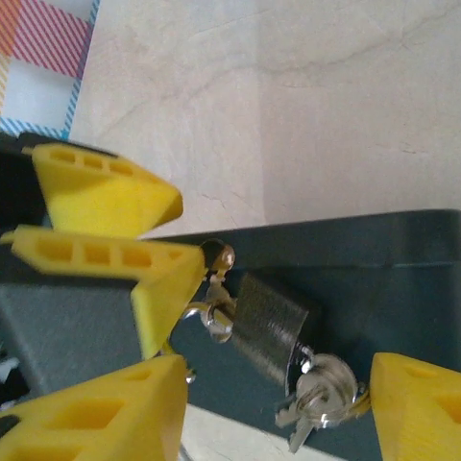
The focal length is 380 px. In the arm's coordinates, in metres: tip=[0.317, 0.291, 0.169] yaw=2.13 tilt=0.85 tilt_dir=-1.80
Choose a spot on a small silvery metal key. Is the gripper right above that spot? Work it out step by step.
Small silvery metal key: pixel (326, 400)
Where the gripper would land: (321, 358)
Error right in the picture ≈ 0.003 m
Error up in the picture ≈ -0.010 m
Picture right, in the arm's axes = (cos(yaw), sin(yaw)) = (cos(2.13), sin(2.13)) = (-0.531, 0.848)
Picture up, in the arm's axes = (-sin(yaw), cos(yaw)) = (-0.848, -0.531)
Move = error right × picture right + error up × picture up = 0.003 × (-0.531, 0.848) + (-0.010) × (-0.848, -0.531) = (0.007, 0.008) m
New position = tip + move = (0.317, 0.291) + (0.007, 0.008) = (0.324, 0.299) m
Length of the move = √(0.007² + 0.008²) = 0.011 m
Lined up (within 0.02 m)? 0.011 < 0.02, so yes
